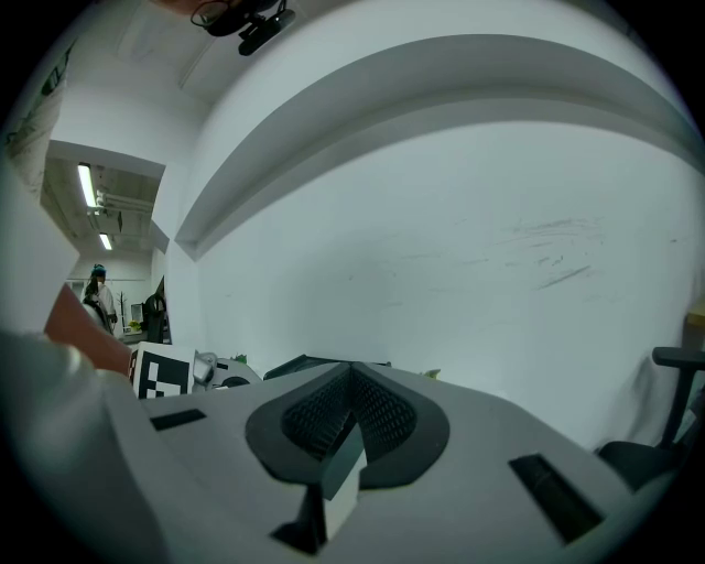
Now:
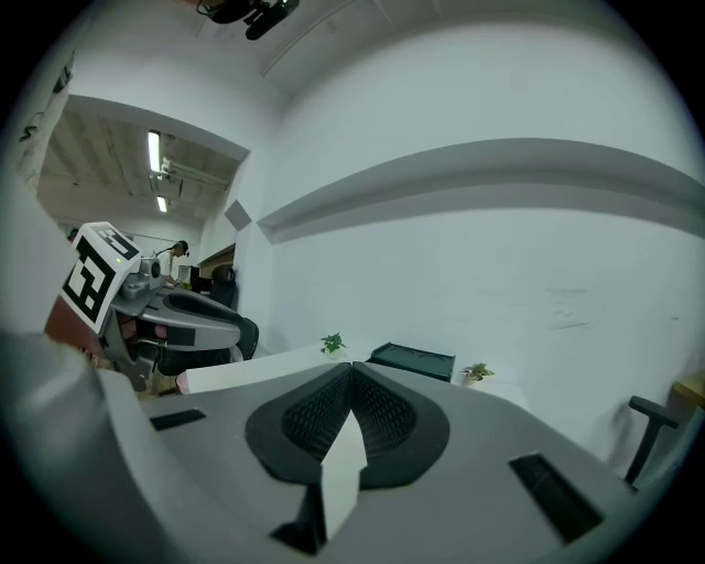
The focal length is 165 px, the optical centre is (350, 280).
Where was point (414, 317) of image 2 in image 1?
[326, 315]
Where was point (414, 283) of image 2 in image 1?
[317, 268]
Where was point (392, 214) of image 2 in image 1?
[286, 188]
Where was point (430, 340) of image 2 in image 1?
[353, 345]
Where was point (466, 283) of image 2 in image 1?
[384, 249]
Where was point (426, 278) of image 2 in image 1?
[330, 256]
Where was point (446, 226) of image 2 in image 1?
[346, 180]
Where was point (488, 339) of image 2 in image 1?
[439, 328]
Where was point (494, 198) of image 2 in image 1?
[403, 130]
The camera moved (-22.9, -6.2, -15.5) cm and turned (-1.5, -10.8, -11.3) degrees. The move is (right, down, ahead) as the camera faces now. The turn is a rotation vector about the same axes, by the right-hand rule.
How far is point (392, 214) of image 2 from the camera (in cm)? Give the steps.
Same point in image 1: (286, 188)
Lens distortion: too large to triangulate
Depth by eye ≈ 65.2 cm
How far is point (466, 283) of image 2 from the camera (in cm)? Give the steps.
Same point in image 1: (384, 249)
Lens distortion: too large to triangulate
Depth by eye ≈ 47.4 cm
